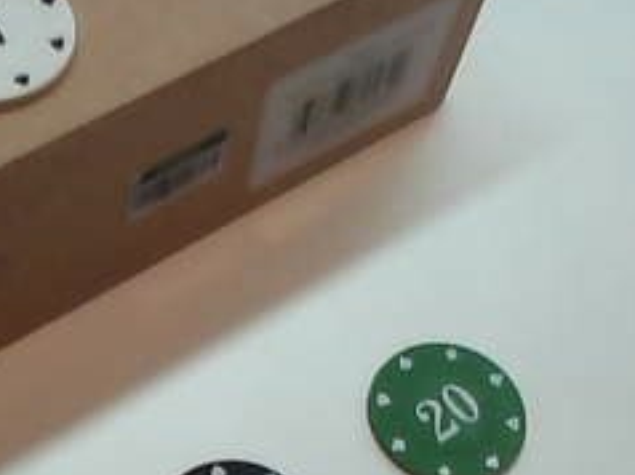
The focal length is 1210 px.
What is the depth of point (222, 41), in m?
0.256
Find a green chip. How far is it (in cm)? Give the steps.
Position in the image: (444, 406)
Opposite edges: (374, 378), (519, 451)
Size in pixels = √((519 - 374)² + (451 - 378)²) = 162 px
True size ≈ 3.9 cm
Depth = focal length · true size / size in pixels = 1210 · 3.9 / 162 = 29.1 cm
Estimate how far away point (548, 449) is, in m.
0.293
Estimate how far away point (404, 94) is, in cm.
32.0
